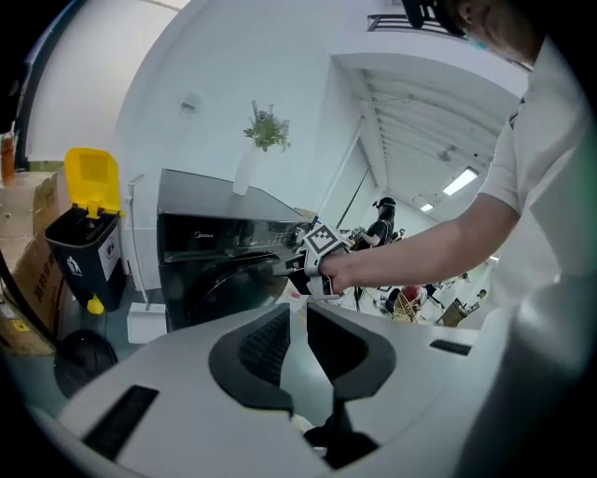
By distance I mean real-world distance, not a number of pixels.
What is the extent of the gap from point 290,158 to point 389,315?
2886 millimetres

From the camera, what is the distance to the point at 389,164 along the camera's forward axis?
311.7 cm

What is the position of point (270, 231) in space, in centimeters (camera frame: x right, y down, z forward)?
(-9.3, -2.4, 46.1)

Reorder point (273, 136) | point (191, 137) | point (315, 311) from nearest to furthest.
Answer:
point (315, 311), point (273, 136), point (191, 137)

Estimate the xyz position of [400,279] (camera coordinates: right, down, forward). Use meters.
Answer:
(0.188, 0.076, 0.220)

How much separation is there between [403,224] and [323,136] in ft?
15.374

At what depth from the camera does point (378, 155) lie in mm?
2764

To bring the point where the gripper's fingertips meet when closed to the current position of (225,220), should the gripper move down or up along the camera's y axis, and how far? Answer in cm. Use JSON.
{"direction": "up", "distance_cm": 9.7}

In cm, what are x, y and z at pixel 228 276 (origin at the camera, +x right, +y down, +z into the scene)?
(-21.3, 11.7, 39.4)

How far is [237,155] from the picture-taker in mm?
885

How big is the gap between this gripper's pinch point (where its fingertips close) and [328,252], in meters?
0.191

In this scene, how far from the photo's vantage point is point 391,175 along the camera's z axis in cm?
371.9

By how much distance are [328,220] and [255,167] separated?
267.0cm

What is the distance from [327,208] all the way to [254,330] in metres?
2.744

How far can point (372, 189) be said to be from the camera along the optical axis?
442.9 centimetres

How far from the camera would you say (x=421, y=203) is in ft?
12.405

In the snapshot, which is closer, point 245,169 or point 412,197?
point 245,169

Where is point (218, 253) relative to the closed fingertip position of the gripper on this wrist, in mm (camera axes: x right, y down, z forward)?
(-228, -11, 250)

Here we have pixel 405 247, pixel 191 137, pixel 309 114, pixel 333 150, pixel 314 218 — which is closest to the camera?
pixel 405 247

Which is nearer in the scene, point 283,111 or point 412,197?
point 283,111

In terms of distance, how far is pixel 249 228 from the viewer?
392mm

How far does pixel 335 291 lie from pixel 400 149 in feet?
10.976

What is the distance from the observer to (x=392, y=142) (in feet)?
7.018

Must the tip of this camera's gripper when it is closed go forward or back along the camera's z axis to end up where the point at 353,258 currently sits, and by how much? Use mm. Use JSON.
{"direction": "forward", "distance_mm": 163}

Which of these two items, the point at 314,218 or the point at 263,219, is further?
the point at 314,218

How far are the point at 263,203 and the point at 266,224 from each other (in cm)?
20.5

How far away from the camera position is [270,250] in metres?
0.524
